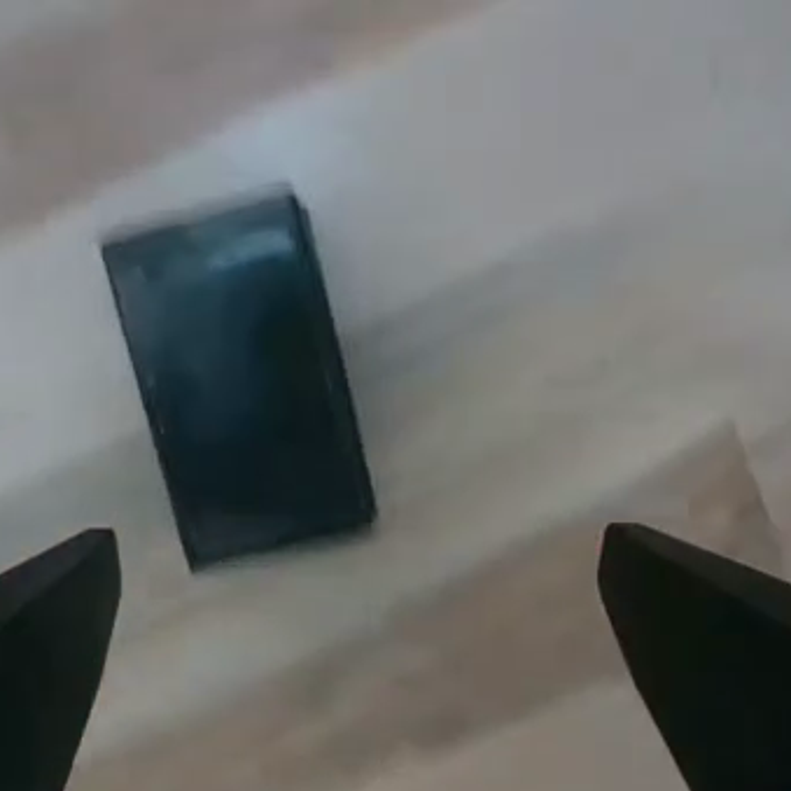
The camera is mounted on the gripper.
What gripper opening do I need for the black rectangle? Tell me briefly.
Close to 3.5 centimeters.
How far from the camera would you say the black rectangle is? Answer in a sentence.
The depth is 13.0 centimeters.
